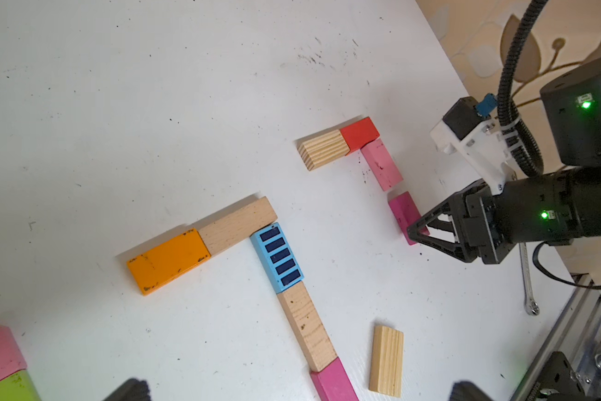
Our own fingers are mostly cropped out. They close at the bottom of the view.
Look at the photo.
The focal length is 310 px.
sideways offset the plain wood block located at <322, 151> vs gripper
Answer in inches. Round it. Write numbers in words.
=> Right: one inch.
Lining up with the red block located at <359, 134> — what's the left/right and up/down move for the gripper? Answer in inches. Round it. Write numbers in words.
=> Right: three inches and up: zero inches.
Are the gripper fingertips closer than 21 inches to the loose wood block located at <386, 361>? Answer yes or no.
=> Yes.
How far forward of the tool tip is the red block located at <359, 134>, along the tool axis? Answer in inches. Round it. Write numbers in words.
=> Thirteen inches.
